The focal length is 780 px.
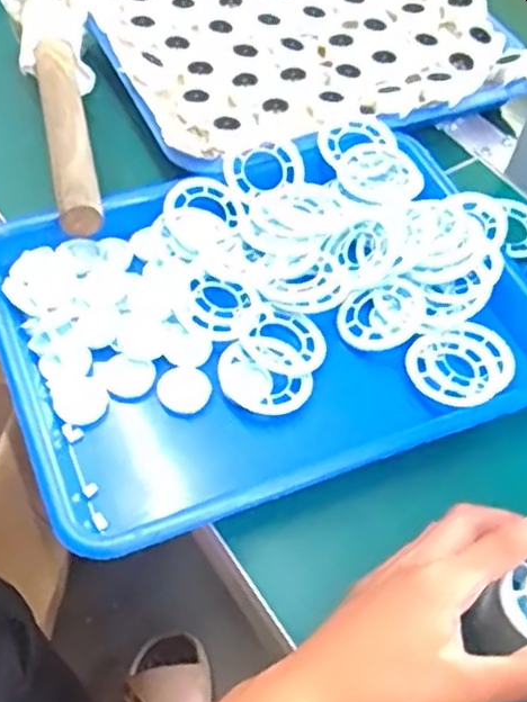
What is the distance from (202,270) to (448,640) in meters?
0.28

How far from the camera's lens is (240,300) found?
0.51 meters

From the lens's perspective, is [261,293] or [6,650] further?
[6,650]

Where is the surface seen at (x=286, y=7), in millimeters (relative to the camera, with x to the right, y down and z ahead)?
(20, -296, 689)

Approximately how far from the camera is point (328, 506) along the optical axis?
0.45 metres

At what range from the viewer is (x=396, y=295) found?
1.705ft

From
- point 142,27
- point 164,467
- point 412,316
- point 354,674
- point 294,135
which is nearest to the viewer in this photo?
point 354,674

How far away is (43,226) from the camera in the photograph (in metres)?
0.53

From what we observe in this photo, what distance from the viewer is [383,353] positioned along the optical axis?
50.0 cm

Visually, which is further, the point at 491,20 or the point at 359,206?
the point at 491,20

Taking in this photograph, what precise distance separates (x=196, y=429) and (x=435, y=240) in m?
0.20

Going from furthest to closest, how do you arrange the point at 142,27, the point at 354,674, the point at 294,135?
the point at 142,27 > the point at 294,135 > the point at 354,674

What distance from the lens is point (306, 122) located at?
600 mm

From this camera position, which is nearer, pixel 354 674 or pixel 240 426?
pixel 354 674

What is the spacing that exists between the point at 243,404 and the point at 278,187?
0.577 ft

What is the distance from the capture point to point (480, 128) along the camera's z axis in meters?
0.66

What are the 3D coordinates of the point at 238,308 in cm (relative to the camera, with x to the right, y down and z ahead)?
(-1.7, -2.7, 51.1)

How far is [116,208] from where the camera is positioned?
54.2cm

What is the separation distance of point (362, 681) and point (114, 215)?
34.6 centimetres

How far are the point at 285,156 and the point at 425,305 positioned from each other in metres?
0.16

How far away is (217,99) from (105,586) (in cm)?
75.0

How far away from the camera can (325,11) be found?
690mm

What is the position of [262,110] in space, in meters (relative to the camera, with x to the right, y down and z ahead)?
(-0.001, -0.183, 0.605)
